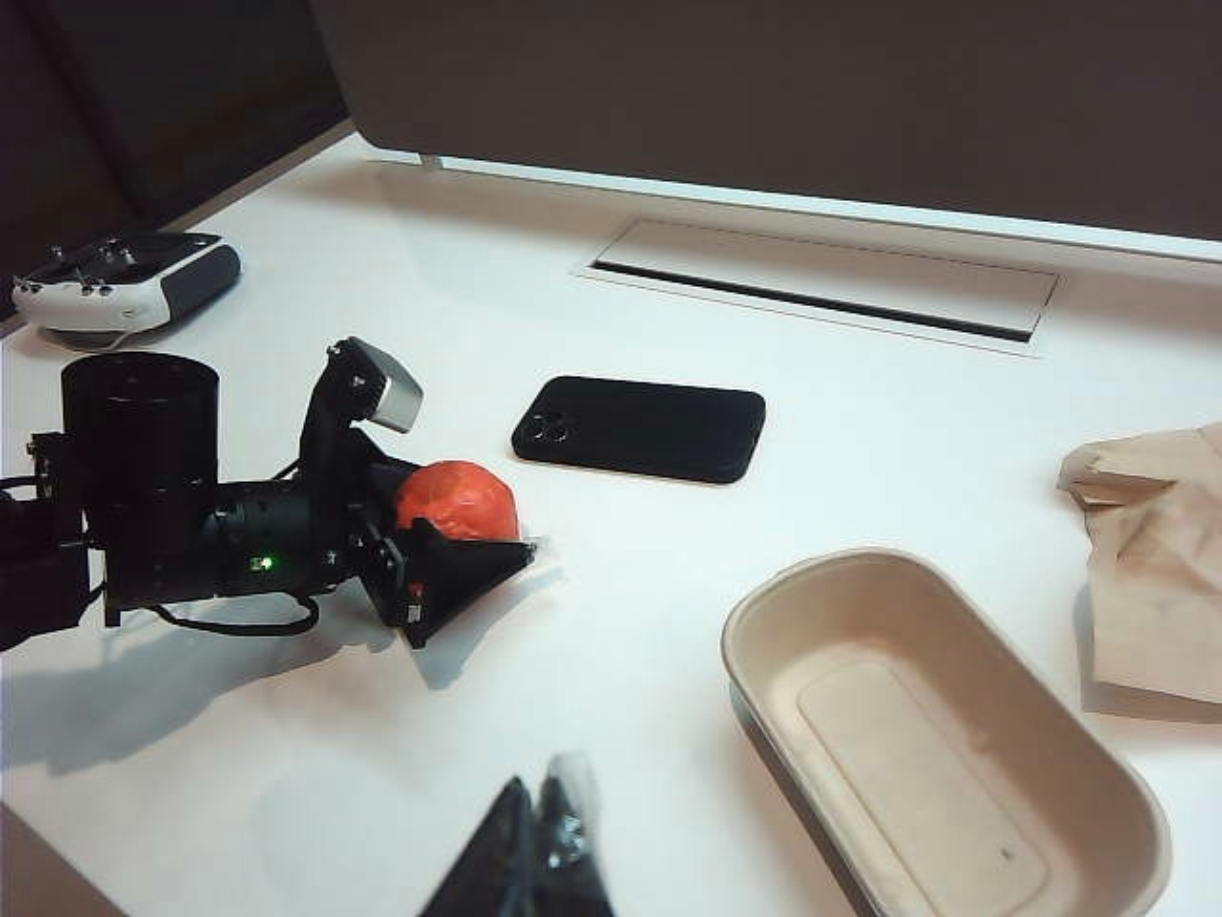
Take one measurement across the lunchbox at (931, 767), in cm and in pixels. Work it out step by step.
True size: about 11.8 cm
Edges: (829, 868), (1031, 670)
Apparent size = sqrt((1031 - 829)^2 + (868 - 670)^2) = 283 px
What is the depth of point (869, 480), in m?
0.53
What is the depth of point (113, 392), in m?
0.37
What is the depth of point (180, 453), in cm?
38.5
